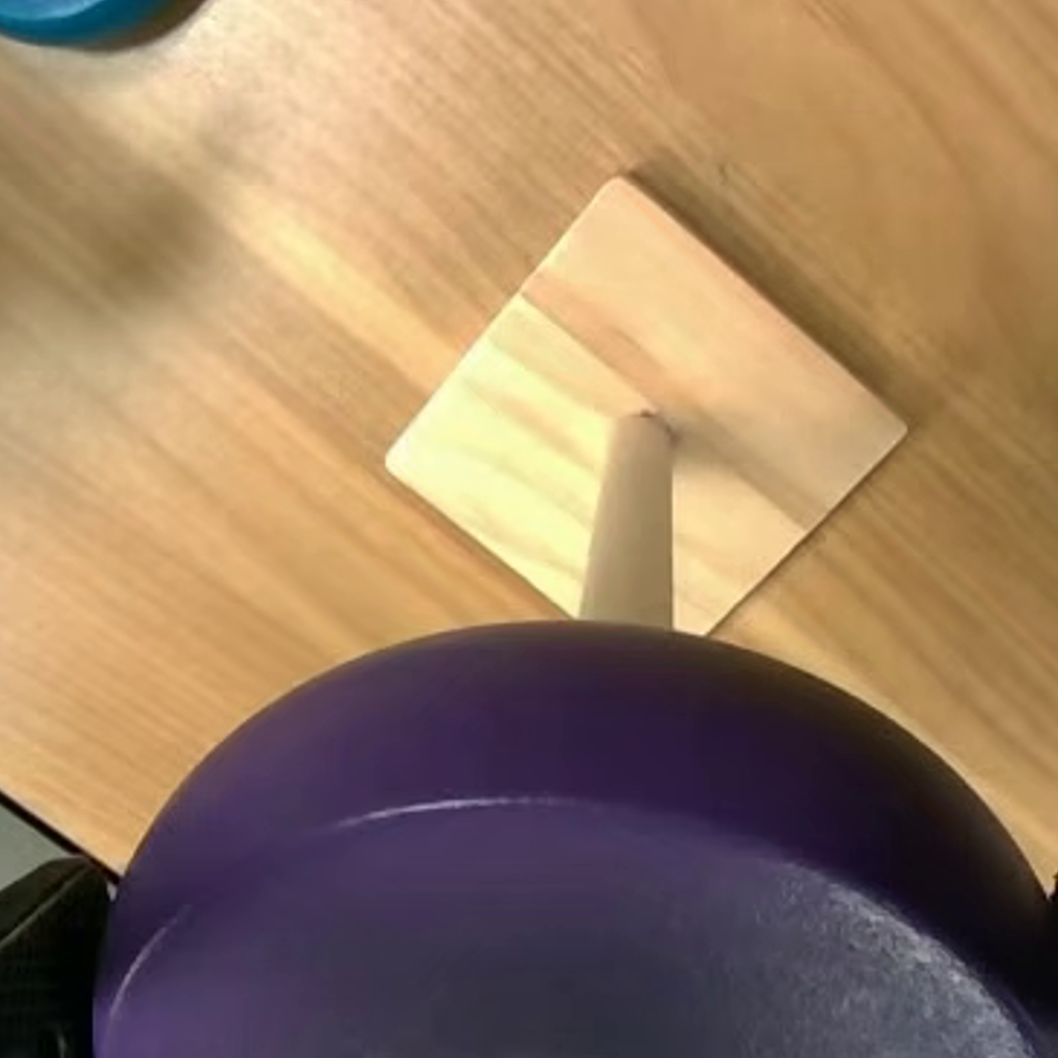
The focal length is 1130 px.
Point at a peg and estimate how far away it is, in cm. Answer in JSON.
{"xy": [633, 526], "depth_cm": 19.3}
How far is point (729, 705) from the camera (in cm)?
7.7
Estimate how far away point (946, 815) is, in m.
0.078
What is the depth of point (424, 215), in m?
0.255
